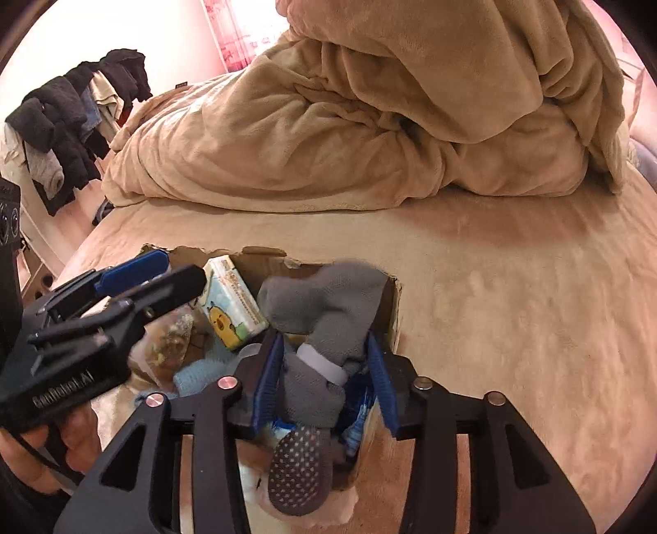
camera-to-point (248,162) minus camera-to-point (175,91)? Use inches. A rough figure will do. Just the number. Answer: -11
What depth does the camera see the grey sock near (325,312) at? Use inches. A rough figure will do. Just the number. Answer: 5
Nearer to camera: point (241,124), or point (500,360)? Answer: point (500,360)
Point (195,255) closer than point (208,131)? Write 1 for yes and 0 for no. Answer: 1
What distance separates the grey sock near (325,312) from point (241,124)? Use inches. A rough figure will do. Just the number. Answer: 11
